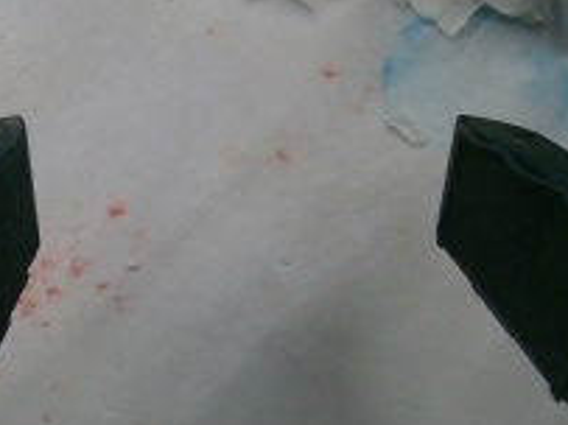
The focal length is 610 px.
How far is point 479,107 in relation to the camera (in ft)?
0.520

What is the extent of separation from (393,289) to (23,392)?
0.290ft

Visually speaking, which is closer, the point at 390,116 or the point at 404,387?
the point at 404,387

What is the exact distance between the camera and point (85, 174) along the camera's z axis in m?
0.166

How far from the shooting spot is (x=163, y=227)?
15.4cm

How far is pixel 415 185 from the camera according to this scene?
150 millimetres

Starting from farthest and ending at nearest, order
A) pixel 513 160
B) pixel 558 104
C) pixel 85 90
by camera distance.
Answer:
1. pixel 85 90
2. pixel 558 104
3. pixel 513 160

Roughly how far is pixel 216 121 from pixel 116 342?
0.217 ft

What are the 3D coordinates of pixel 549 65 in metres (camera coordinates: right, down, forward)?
(0.066, -0.037, 0.162)

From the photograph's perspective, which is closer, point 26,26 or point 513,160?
point 513,160

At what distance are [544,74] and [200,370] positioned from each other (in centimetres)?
11.2

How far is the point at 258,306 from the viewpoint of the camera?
5.53 inches

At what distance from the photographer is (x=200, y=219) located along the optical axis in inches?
6.05

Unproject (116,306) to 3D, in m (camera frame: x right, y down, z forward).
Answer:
(-0.041, 0.023, 0.145)

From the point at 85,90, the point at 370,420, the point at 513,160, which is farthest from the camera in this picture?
the point at 85,90

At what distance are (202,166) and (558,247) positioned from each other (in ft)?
0.323

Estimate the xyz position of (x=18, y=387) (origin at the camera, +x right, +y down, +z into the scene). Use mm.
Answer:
(-63, 42, 138)

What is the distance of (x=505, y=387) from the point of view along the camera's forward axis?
0.413 feet

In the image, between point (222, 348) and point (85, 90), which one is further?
point (85, 90)

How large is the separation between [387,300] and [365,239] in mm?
16

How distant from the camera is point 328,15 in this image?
0.597 feet

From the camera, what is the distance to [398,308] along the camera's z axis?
136mm

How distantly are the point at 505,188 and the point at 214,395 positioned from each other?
0.247 feet
